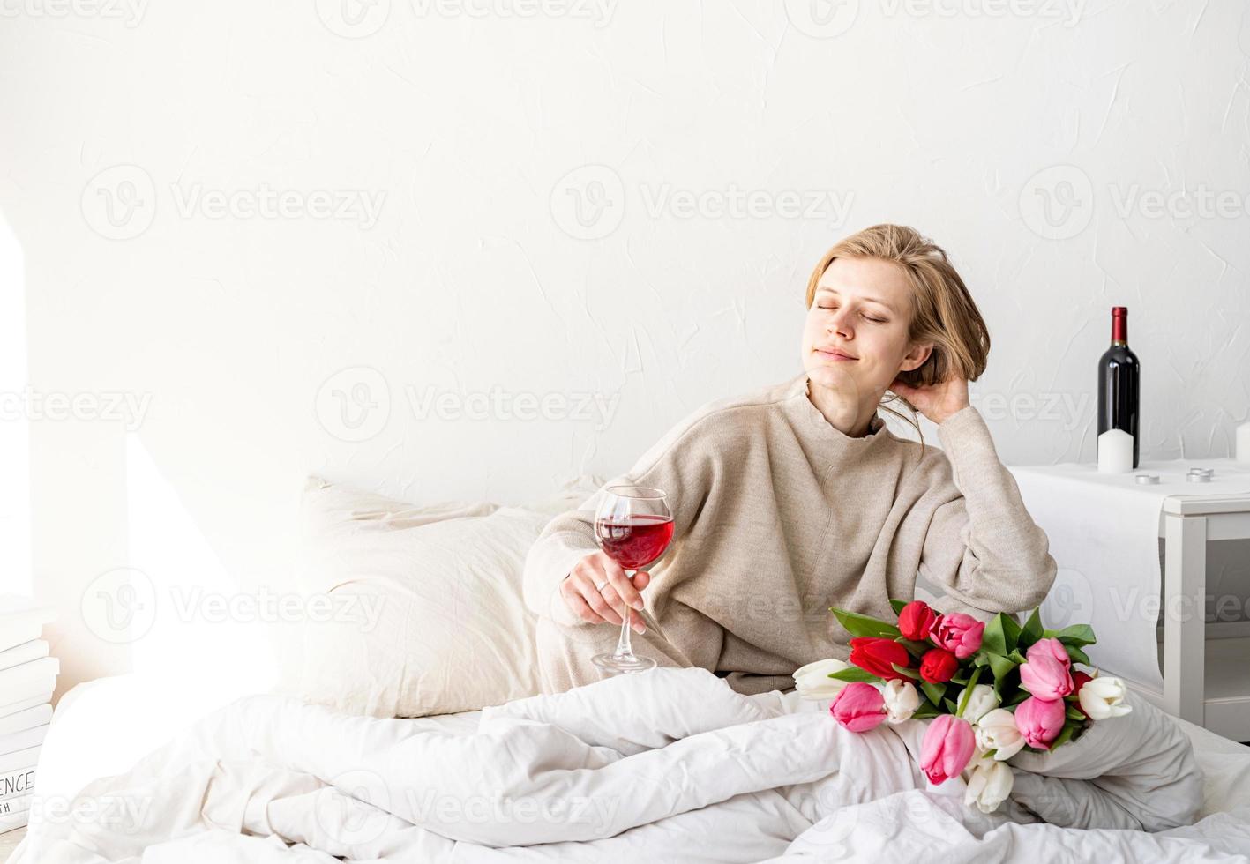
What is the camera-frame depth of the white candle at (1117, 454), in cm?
225.2
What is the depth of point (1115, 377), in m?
2.295
